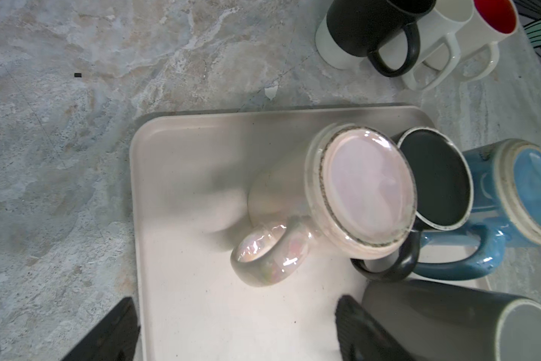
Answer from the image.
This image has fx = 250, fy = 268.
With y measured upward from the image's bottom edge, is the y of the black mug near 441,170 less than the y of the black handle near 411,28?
yes
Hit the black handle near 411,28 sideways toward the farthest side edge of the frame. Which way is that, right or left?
left
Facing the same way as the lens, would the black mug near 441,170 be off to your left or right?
right
